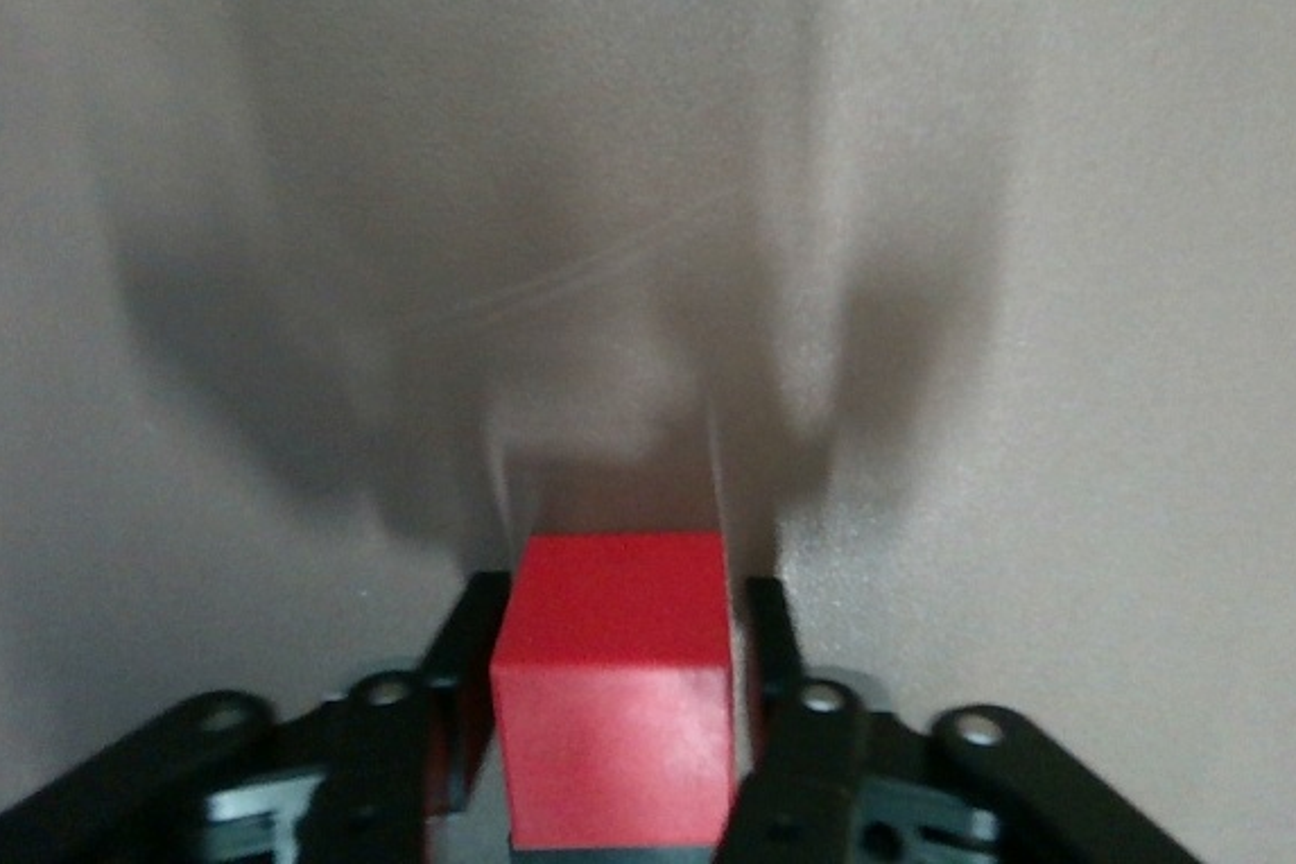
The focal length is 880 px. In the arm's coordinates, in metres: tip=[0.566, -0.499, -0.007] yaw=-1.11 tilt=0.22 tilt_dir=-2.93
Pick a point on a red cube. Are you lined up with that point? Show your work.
Red cube: at (618, 704)
Spot straight below the gripper: (625, 662)
Offset right in the picture: about 0.004 m
Offset up in the picture: about 0.022 m, after correcting for the viewing angle (in raw pixels, the point is below the landing spot)
Picture right, in the arm's axes = (cos(yaw), sin(yaw)) = (cos(-1.11), sin(-1.11)) = (0.445, -0.896)
Picture up, in the arm's axes = (-sin(yaw), cos(yaw)) = (0.896, 0.445)
Move = offset right * picture right + offset up * picture up = 0.004 * (0.445, -0.896) + 0.022 * (0.896, 0.445) = (0.021, 0.006) m
Target = tip + move = (0.566, -0.499) + (0.021, 0.006) = (0.587, -0.493) m
Distance to move = sqrt(0.021^2 + 0.006^2) = 0.022 m
Lined up (within 0.02 m)? 0.022 >= 0.02, so no
